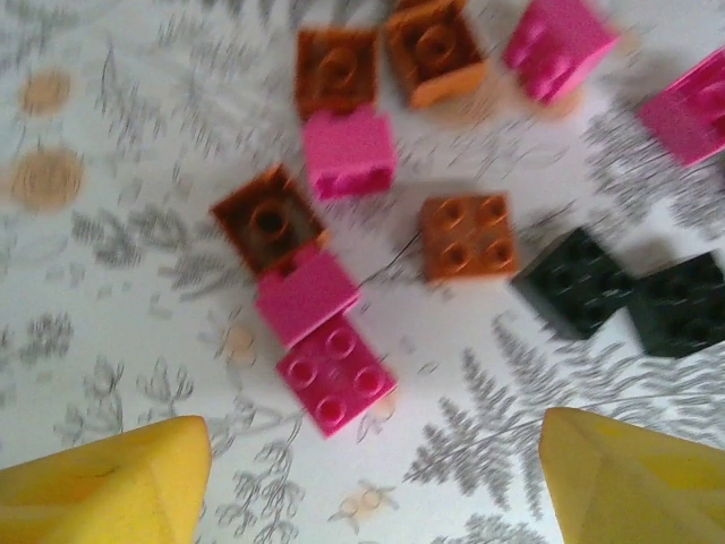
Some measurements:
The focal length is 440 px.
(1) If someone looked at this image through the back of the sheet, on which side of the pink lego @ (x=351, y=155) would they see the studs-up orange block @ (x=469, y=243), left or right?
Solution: Left.
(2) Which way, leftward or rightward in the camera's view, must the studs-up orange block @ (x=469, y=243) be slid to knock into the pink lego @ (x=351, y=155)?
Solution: Leftward.
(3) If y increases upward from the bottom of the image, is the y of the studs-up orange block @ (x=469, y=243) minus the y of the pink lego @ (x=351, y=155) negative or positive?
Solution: Negative.
